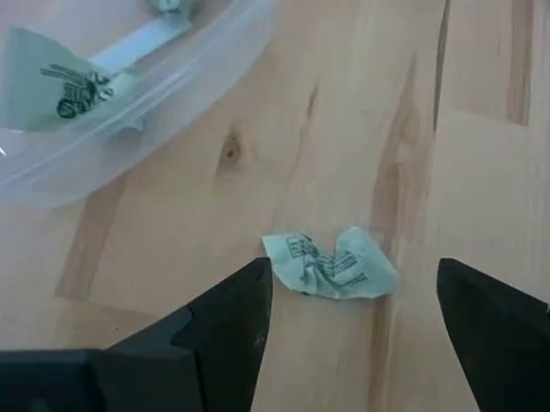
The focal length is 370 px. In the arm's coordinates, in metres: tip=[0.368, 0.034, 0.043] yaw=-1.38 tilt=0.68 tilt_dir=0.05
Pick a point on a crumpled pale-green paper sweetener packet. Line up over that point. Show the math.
Crumpled pale-green paper sweetener packet: at (328, 264)
Spot straight below the gripper: (338, 290)
Error right in the image ≈ -0.004 m
Error up in the image ≈ 0.010 m
Image right, in the arm's axes = (cos(yaw), sin(yaw)) = (cos(-1.38), sin(-1.38)) = (0.190, -0.982)
Image up, in the arm's axes = (-sin(yaw), cos(yaw)) = (0.982, 0.190)
Move = error right · image right + error up · image up = -0.004 · (0.190, -0.982) + 0.010 · (0.982, 0.190) = (0.009, 0.006) m
Target = tip + move = (0.368, 0.034) + (0.009, 0.006) = (0.377, 0.040) m
Length of the move = √(0.009² + 0.006²) = 0.011 m
Lined up before moving (within 0.02 m)? 0.011 < 0.02, so yes
